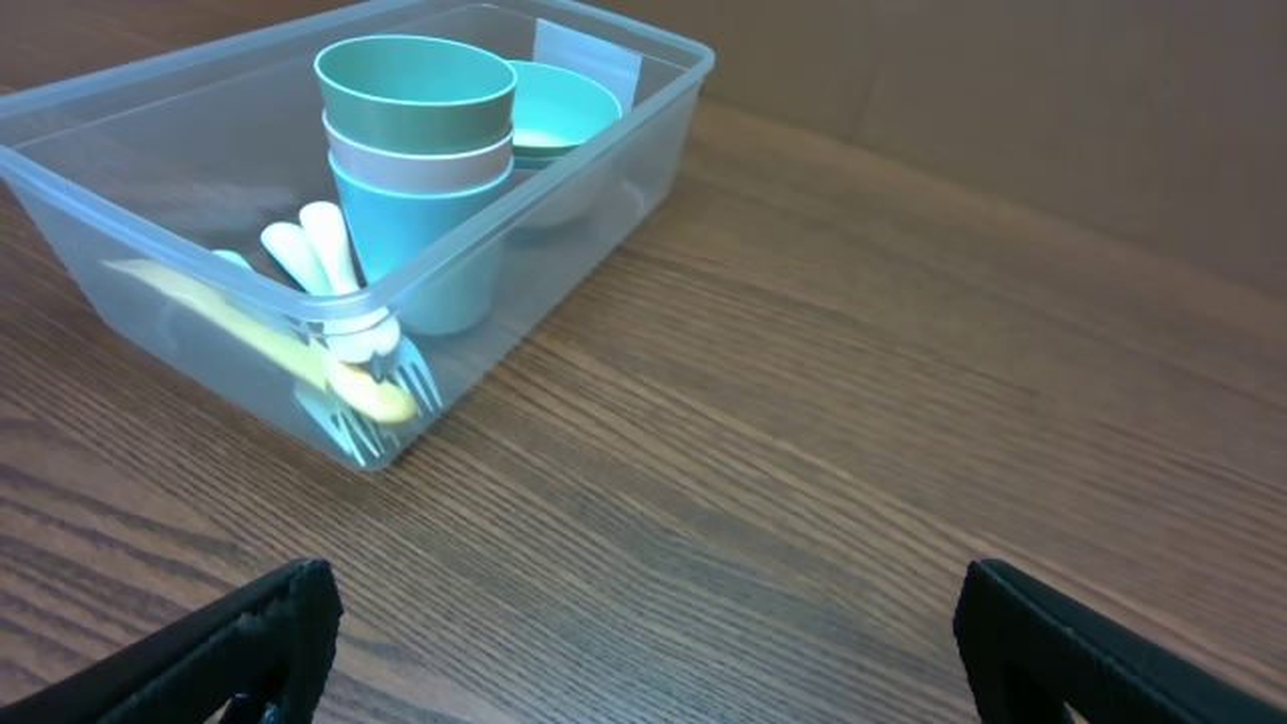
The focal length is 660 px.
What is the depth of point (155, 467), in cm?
25.3
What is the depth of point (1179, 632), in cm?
26.8
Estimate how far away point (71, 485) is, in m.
0.242
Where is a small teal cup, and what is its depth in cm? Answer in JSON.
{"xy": [399, 222], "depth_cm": 26.2}
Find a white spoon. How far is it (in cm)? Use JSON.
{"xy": [324, 224], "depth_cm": 35.6}
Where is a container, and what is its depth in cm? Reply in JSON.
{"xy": [163, 151], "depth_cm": 29.5}
